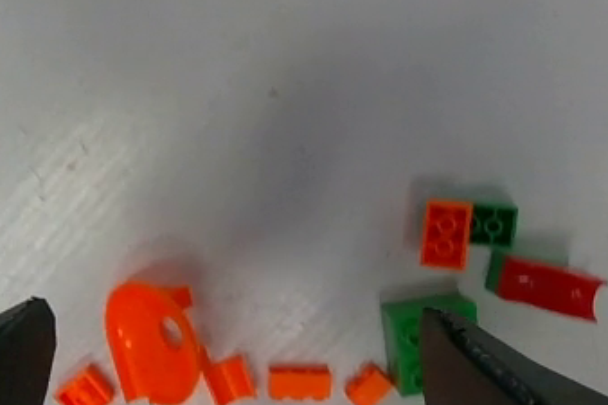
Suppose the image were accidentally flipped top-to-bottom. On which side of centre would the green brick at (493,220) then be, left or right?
right
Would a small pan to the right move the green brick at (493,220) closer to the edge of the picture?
no
